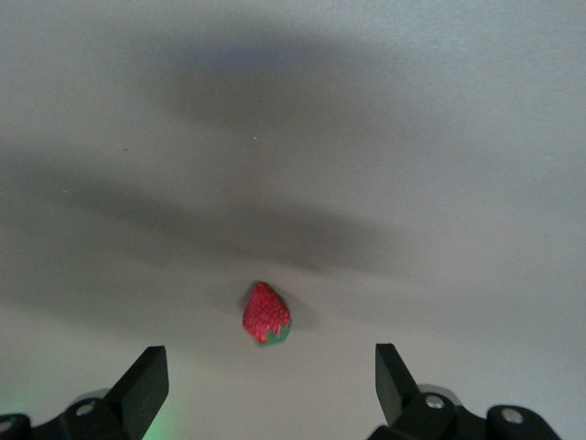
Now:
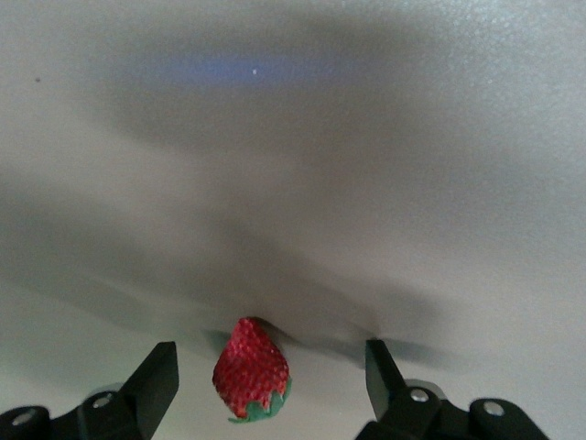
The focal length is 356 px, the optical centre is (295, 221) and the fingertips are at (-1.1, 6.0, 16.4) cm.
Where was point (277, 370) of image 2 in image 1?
[283, 312]
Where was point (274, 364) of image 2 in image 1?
[280, 309]
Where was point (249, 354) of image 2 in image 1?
[264, 305]
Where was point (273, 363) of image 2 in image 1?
[280, 308]
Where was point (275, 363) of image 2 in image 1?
[281, 308]
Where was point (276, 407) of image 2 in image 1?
[284, 335]
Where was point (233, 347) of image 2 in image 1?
[253, 301]
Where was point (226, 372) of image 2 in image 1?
[252, 316]
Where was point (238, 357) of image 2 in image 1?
[257, 307]
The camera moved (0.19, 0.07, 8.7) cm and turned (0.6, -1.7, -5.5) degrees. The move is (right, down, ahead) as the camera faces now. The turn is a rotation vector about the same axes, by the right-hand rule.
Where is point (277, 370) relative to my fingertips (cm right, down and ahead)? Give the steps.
Match in image 1: (283, 312)
Lens distortion: small
With the camera's turn undone = (283, 312) rotated by (-0.6, 1.7, 5.5) degrees = (285, 315)
Disparity in y = 315 - 370 = -55 px
Pixels from centre = 315 - 221 = 94 px
Depth = (focal length · move down - pixels from centre · move ahead) / disparity = (356 · 0.07 - 94 · 8.7) / (-55) = (24.92 - 817.8) / (-55) = -792.88 / (-55) = 14.4 cm
Right of the camera = (x - centre x) · depth / focal length = (277 - 295) · 14.4 / 356 = -0.7 cm
Down from the camera = (y - centre y) · depth / focal length = (370 - 221) · 14.4 / 356 = 6.0 cm
From the fingertips = (right, down, depth) - fingertips = (-0.7, 6.0, 14.4) - (-1.1, 6.0, 16.4) = (0.4, 0.0, -2.0) cm
Between the fingers? yes
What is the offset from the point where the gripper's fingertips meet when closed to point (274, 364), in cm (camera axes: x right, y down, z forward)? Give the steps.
Match in image 1: (280, 309)
Lens distortion: small
With the camera's turn undone = (280, 309) rotated by (-0.6, 1.7, 5.5) degrees = (282, 312)
Disparity in y = 312 - 364 = -52 px
Pixels from centre = 312 - 221 = 91 px
Depth = (focal length · move down - pixels from centre · move ahead) / disparity = (356 · 0.07 - 91 · 8.7) / (-52) = (24.92 - 791.7) / (-52) = -766.78 / (-52) = 14.7 cm
Right of the camera = (x - centre x) · depth / focal length = (274 - 295) · 14.7 / 356 = -0.9 cm
Down from the camera = (y - centre y) · depth / focal length = (364 - 221) · 14.7 / 356 = 5.9 cm
From the fingertips = (right, down, depth) - fingertips = (-0.9, 5.9, 14.7) - (-1.1, 6.0, 16.4) = (0.2, -0.1, -1.7) cm
Between the fingers? yes
